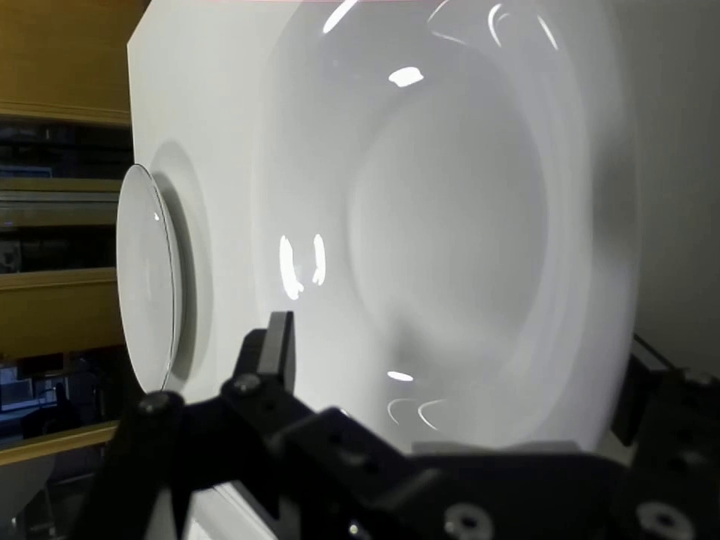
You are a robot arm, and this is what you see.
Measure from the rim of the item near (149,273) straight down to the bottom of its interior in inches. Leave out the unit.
0.7
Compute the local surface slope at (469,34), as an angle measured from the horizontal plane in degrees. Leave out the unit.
26
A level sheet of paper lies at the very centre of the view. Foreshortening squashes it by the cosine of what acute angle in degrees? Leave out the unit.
54
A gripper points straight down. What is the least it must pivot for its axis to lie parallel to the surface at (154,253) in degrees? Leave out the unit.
85
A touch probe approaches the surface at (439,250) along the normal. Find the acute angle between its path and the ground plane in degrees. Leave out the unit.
89
